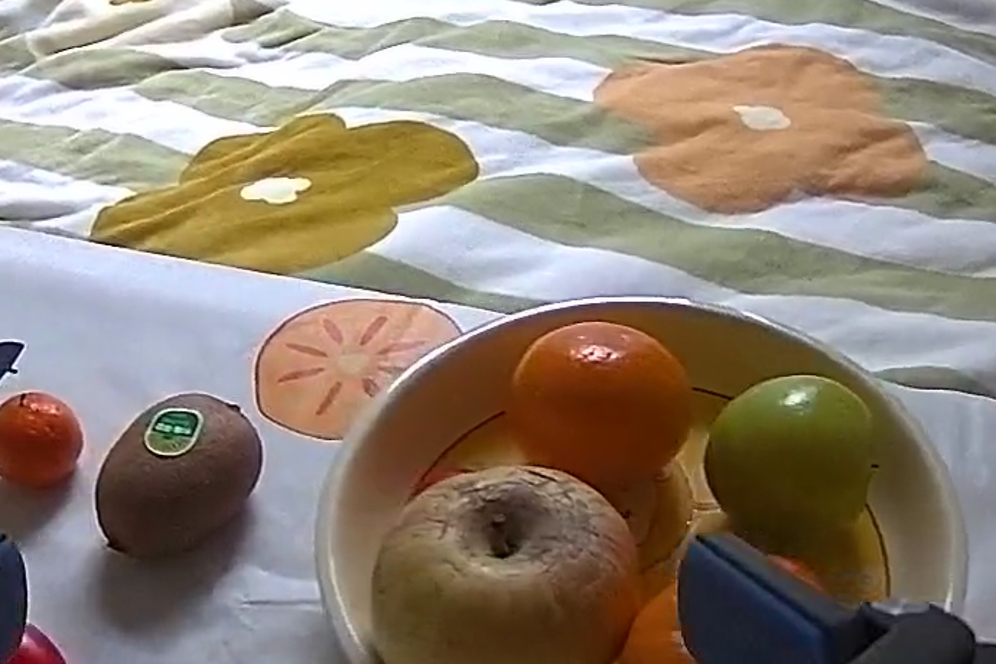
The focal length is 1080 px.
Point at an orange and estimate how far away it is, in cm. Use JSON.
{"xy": [598, 400], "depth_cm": 32.9}
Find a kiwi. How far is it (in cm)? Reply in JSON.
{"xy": [181, 472], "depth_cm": 34.8}
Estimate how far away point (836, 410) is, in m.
0.303
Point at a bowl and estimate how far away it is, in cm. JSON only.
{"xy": [438, 413], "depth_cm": 37.3}
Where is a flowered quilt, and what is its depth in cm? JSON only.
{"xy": [918, 146], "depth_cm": 80.9}
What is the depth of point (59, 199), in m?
0.912
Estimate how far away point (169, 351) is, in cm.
44.8
